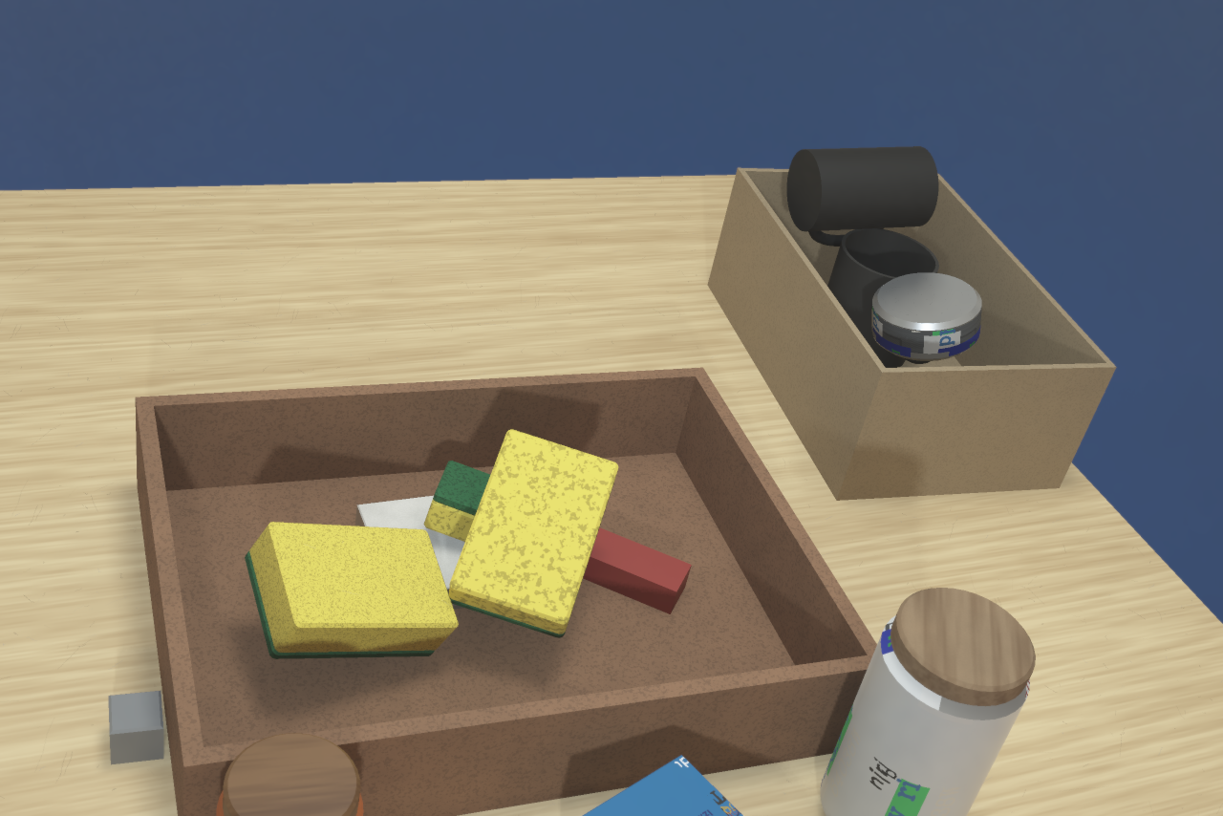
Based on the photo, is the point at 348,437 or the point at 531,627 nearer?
the point at 531,627

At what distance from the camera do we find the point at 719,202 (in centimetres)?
144.4

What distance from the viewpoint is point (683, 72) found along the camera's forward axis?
4.118 m

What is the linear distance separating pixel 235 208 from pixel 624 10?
3352 millimetres

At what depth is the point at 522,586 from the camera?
2.804 ft

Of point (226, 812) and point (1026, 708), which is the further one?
point (1026, 708)

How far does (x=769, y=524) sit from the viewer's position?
0.953 meters

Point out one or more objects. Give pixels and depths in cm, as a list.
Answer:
- block (636, 571): 94.5 cm
- can (926, 316): 111.1 cm

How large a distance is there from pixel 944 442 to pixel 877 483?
0.058 metres

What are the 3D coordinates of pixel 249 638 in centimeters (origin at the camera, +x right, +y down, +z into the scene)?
(-21.9, 13.9, 86.6)

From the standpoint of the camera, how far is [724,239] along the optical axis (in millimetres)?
1268

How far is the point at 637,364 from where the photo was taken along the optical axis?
3.883ft

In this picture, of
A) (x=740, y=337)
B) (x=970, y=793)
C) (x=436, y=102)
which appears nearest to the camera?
(x=970, y=793)

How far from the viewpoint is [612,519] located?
101.5 centimetres

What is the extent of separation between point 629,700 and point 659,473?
306 mm

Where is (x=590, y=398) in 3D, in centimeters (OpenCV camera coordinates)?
(-1.5, -0.7, 102.9)

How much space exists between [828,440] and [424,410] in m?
0.314

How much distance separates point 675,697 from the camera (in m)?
0.793
